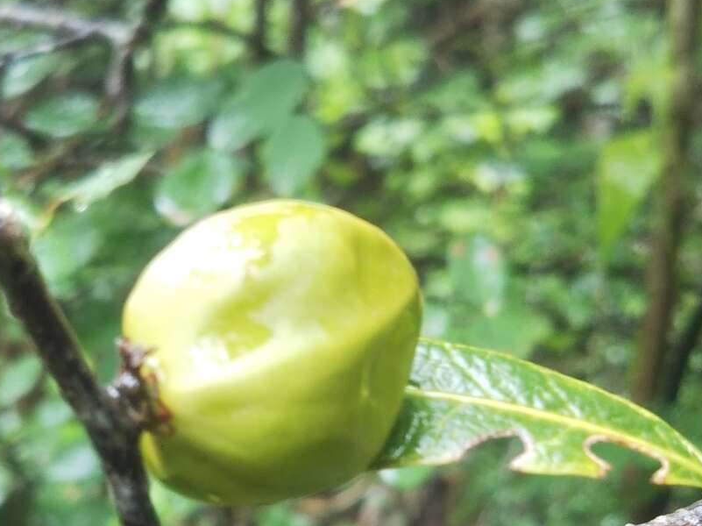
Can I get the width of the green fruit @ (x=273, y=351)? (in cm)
3.5 centimetres
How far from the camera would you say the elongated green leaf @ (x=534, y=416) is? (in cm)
17.2 centimetres
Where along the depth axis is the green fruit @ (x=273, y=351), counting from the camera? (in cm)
14.4 centimetres
